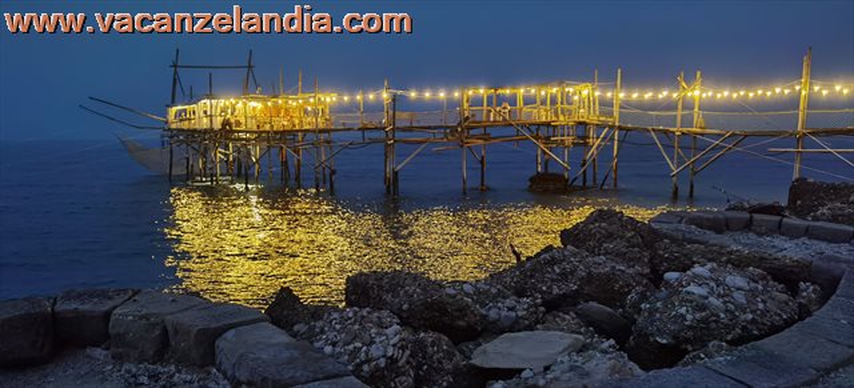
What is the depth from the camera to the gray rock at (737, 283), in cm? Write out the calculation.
Edge pixels: (724, 281), (750, 286)
Physical span across the line of sight ≈ 25.5 cm
Apparent span = √((750 − 724)² + (286 − 281)²) = 26 px
Focal length ≈ 620 px
Depth = focal length × physical span ÷ apparent span = 620 × 25.5 ÷ 26 = 608.1 cm
